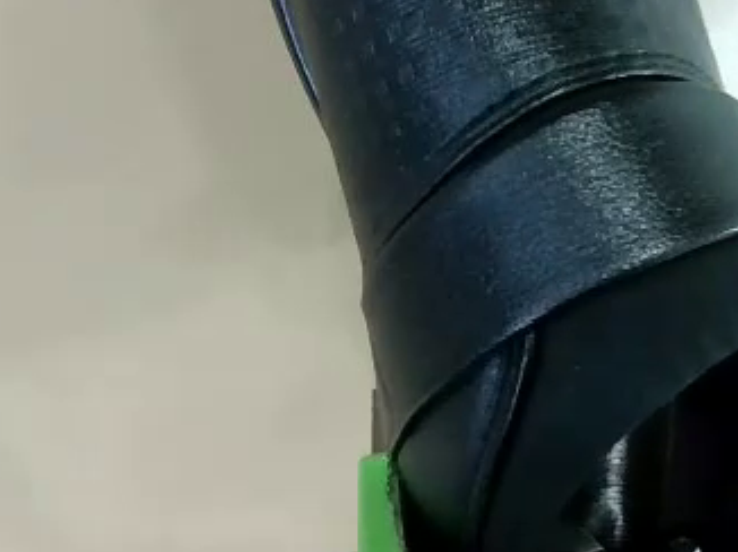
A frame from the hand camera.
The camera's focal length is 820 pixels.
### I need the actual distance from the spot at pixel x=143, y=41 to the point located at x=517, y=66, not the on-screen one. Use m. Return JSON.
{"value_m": 0.275}

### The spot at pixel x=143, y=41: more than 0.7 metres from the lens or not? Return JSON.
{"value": false}

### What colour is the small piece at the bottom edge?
Bright green

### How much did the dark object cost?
The photo doesn't show what the dark object cost, so I can't tell.

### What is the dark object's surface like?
It is shiny and finely textured, with curved seam-like lines across it.

